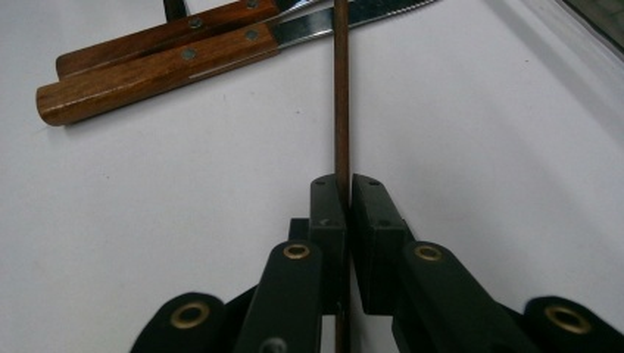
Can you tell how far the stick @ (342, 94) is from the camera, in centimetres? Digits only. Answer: 13.1
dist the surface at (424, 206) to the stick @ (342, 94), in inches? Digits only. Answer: 2.2
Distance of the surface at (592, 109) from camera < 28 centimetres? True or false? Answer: True
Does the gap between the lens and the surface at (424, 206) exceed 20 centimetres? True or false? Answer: False
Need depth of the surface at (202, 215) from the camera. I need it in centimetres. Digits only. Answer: 11.8
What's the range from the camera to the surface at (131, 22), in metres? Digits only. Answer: 0.157
